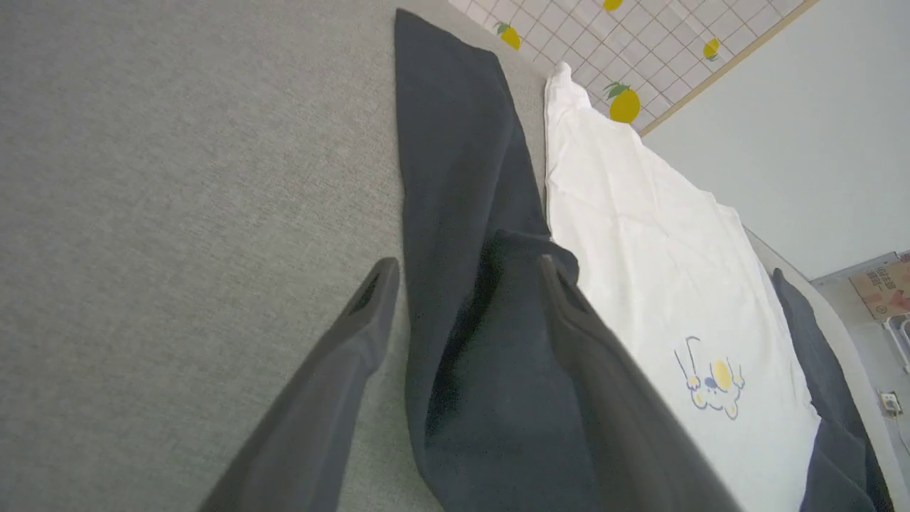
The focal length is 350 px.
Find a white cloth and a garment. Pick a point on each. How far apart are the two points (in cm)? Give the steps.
White cloth: at (674, 283), depth ≈ 31.6 cm
Garment: at (494, 420), depth ≈ 16.9 cm
Offset in the image plane ≈ 18.9 cm
Depth offset = 31.6 - 16.9 = 14.7 cm
Straight-line distance = √(offset in the image plane² + depth offset²) = √(18.9² + 14.7²) = 23.9 cm
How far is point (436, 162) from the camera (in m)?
0.239
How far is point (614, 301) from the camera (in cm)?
26.0
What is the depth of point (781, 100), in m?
0.890
